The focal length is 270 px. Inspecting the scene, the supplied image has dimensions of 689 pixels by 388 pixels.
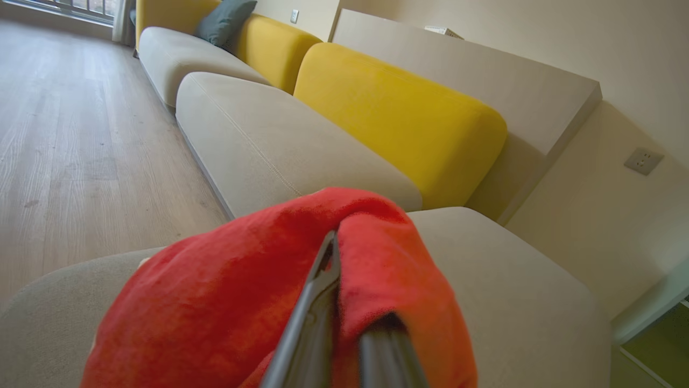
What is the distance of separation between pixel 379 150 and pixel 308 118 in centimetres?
32.2

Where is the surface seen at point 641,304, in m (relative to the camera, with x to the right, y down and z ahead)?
(1.246, 0.462, 1.047)

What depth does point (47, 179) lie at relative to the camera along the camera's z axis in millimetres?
827

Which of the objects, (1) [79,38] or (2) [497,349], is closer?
(2) [497,349]

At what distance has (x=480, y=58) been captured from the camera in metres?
1.153

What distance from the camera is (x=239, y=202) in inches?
30.74

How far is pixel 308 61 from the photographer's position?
1536 mm

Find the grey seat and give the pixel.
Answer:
[511,281]

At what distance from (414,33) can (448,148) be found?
83.2 cm

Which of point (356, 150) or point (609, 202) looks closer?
point (356, 150)

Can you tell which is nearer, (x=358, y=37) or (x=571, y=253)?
(x=571, y=253)

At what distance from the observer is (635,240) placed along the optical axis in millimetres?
1036

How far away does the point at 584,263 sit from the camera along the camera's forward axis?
1135 millimetres

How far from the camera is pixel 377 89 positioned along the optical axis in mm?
1153

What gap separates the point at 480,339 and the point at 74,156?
138.3 centimetres

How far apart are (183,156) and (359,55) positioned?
958 millimetres

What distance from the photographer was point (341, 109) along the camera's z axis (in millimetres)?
1302

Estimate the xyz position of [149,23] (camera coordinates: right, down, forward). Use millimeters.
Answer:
(-1531, -1343, 2045)
